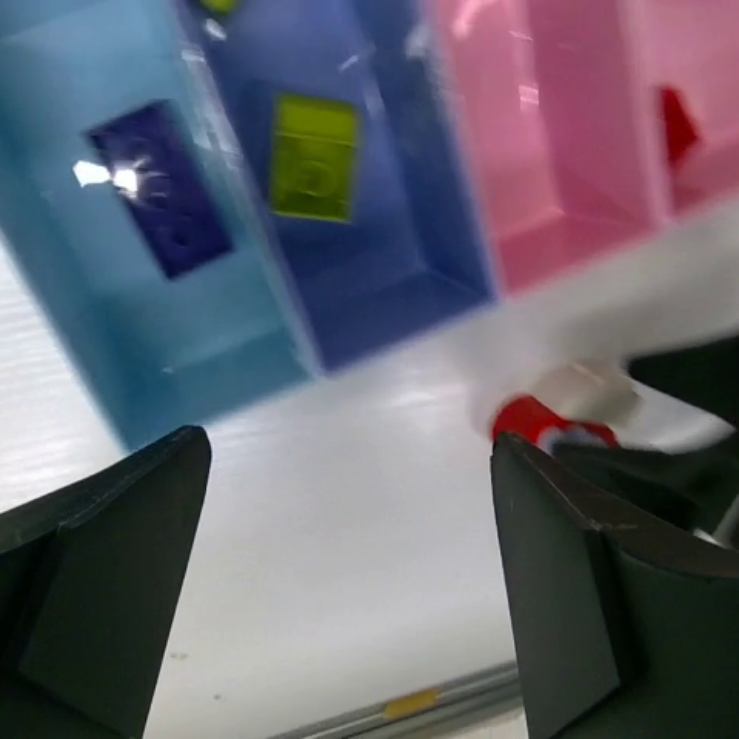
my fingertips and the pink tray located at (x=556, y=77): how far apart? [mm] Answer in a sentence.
Right now, the pink tray is 202 millimetres from the gripper tips.

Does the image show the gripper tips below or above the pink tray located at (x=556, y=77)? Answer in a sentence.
The gripper tips appear below the pink tray located at (x=556, y=77) in the image.

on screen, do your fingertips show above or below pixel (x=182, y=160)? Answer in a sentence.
The fingertips appear below pixel (x=182, y=160) in the picture.

